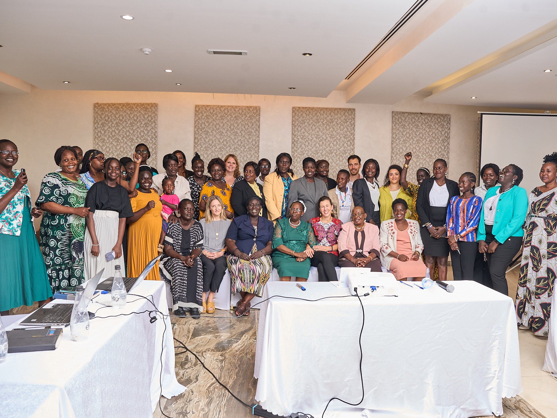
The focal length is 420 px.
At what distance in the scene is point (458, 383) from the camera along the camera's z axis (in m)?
2.67

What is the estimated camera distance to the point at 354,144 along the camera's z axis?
8236mm

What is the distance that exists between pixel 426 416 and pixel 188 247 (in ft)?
9.86

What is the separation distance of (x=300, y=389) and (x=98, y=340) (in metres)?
1.28

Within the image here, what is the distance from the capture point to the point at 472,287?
118 inches

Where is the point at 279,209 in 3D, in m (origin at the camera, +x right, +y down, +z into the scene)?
(0.02, 0.00, 5.48)

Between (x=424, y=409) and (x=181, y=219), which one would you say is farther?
(x=181, y=219)

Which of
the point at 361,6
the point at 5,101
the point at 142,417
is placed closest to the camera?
the point at 142,417

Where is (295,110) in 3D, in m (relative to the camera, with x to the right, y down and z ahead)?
(0.32, -1.88, 8.02)

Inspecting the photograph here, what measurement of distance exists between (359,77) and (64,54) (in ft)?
14.6

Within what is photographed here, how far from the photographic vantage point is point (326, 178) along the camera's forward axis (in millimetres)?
5922

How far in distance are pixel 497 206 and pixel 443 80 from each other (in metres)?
3.49

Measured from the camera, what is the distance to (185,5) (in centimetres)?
361

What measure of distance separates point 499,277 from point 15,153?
4.93 m

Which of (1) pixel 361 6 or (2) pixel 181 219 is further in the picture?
(2) pixel 181 219

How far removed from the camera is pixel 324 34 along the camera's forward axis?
427cm

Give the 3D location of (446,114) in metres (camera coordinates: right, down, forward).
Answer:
(3.32, -1.87, 8.33)

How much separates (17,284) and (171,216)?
1.78 meters

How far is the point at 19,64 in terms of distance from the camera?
5470 millimetres

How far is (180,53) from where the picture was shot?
4.93m

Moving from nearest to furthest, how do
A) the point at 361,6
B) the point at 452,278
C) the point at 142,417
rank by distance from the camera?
the point at 142,417, the point at 361,6, the point at 452,278

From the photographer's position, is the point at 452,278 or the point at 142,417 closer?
the point at 142,417

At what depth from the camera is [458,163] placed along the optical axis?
8.42 metres
